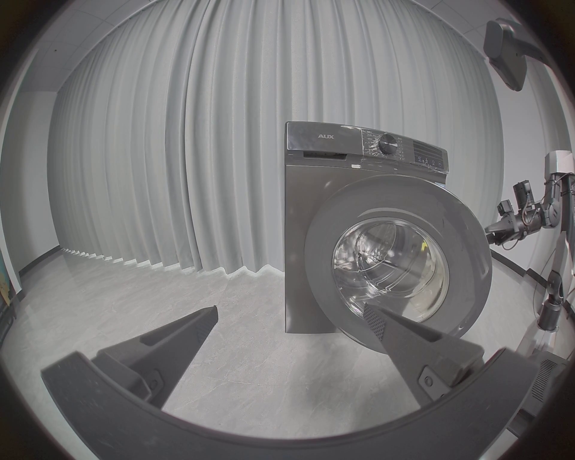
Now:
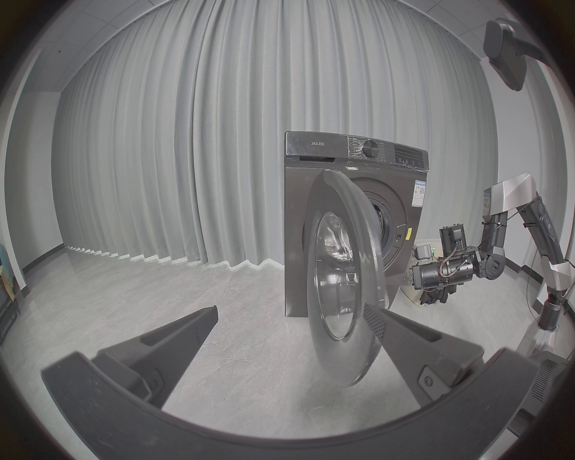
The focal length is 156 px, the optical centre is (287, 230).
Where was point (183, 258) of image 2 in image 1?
[176, 264]
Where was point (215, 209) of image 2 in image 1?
[209, 212]
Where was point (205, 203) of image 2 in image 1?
[199, 206]
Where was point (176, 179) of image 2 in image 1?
[167, 180]
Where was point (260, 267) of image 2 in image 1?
[258, 274]
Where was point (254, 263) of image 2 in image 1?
[251, 270]
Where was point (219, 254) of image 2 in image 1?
[215, 260]
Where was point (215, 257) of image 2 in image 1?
[210, 264]
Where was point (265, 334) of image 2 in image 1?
[263, 353]
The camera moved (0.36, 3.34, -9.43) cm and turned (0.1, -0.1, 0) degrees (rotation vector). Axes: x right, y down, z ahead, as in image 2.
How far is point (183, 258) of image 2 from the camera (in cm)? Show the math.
Match in image 1: (176, 264)
Lens distortion: too large to triangulate
Depth by eye ≈ 122.0 cm
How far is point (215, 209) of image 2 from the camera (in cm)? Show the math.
Match in image 1: (209, 212)
Lens distortion: small
Without the rotation = (209, 212) rotated by (-0.1, 0.1, 0) degrees = (209, 212)
Disparity in x = 209 − 215 = -6 px, too small to triangulate
Depth by eye ≈ 108.9 cm
